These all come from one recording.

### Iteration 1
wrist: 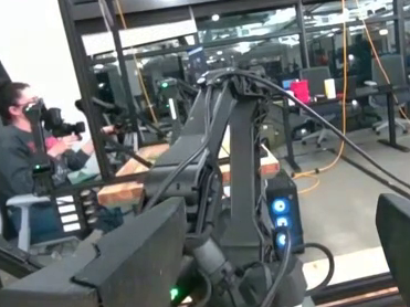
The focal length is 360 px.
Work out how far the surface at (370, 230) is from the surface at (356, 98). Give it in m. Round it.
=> 2.1 m
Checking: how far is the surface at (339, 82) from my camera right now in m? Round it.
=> 4.0 m
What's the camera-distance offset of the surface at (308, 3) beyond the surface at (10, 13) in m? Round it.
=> 1.3 m

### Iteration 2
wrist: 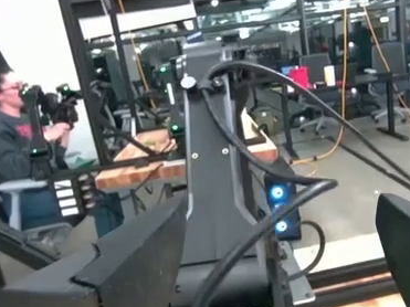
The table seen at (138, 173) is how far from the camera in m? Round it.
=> 1.5 m
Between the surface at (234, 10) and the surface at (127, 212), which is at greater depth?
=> the surface at (234, 10)

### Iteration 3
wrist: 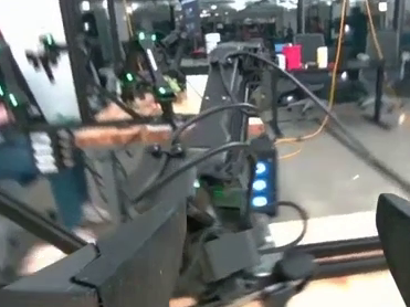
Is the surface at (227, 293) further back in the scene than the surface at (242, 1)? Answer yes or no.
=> no
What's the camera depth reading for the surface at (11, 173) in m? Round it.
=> 2.1 m
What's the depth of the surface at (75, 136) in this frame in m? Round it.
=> 1.6 m
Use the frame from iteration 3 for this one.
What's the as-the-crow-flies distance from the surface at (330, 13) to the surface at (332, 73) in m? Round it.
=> 0.9 m

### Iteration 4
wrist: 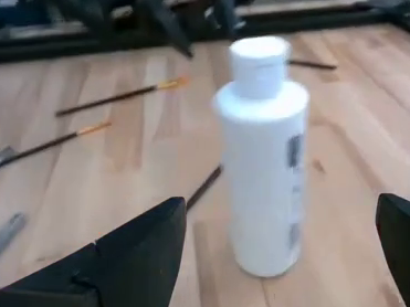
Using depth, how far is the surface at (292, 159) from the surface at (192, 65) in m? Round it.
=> 0.4 m
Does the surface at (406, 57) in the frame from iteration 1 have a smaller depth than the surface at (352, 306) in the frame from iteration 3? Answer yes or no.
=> no
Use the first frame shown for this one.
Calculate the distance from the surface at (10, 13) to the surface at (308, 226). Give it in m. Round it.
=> 2.9 m
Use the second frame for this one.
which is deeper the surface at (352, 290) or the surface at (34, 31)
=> the surface at (34, 31)
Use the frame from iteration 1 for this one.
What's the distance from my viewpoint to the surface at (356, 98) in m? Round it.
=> 4.0 m
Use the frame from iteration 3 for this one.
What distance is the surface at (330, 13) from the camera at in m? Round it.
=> 4.3 m
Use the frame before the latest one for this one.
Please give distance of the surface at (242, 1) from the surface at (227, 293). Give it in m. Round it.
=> 4.5 m
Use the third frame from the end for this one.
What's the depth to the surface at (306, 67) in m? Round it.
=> 3.9 m
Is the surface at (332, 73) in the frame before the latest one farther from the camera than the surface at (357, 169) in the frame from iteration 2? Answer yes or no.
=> yes
